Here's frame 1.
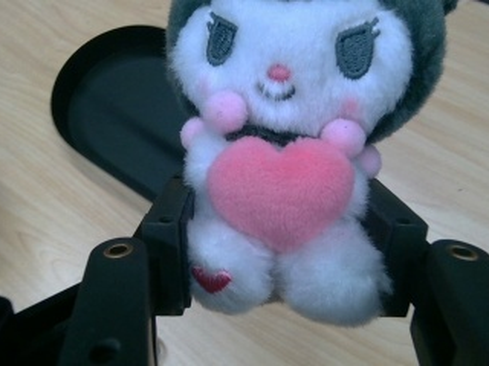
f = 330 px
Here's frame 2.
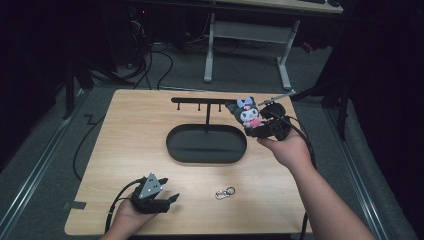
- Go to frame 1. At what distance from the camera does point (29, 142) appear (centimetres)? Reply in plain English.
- Point (29, 142) has a depth from the camera of 33.8 centimetres.
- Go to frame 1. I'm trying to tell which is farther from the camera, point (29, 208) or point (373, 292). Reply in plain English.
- Of point (29, 208) and point (373, 292), the one with the larger depth is point (29, 208).
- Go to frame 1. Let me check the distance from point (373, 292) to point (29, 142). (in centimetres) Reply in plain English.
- From point (373, 292) to point (29, 142) it is 36.9 centimetres.
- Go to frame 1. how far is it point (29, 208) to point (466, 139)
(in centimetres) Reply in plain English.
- A straight line from point (29, 208) to point (466, 139) would be 41.8 centimetres long.
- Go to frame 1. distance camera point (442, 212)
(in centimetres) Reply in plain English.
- The distance from the camera to point (442, 212) is 28.9 centimetres.
